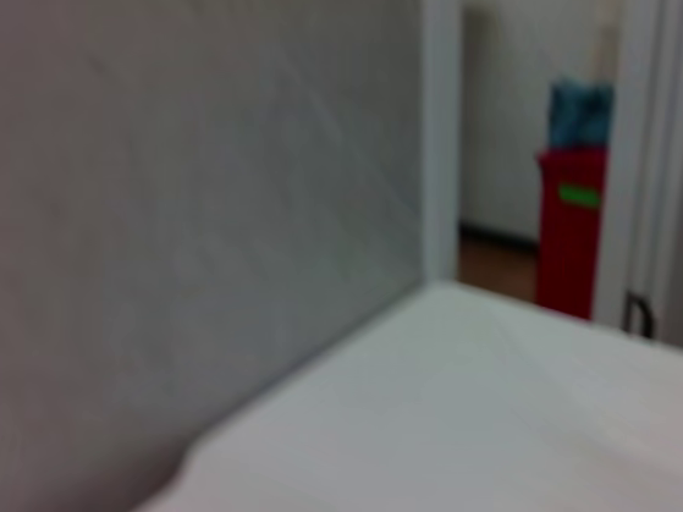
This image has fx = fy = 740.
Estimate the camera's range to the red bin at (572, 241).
1709 millimetres
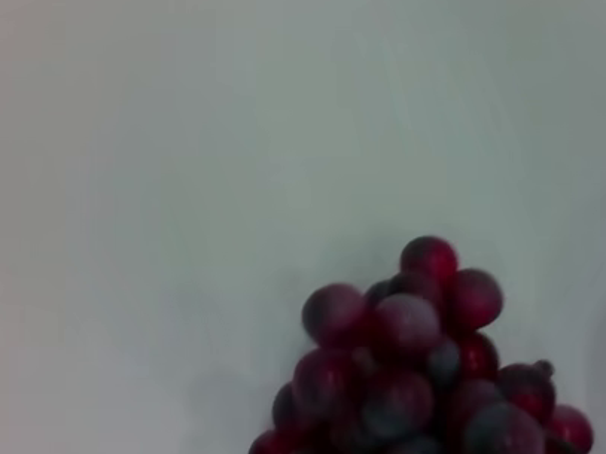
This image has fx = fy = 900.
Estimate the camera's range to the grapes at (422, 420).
226 millimetres
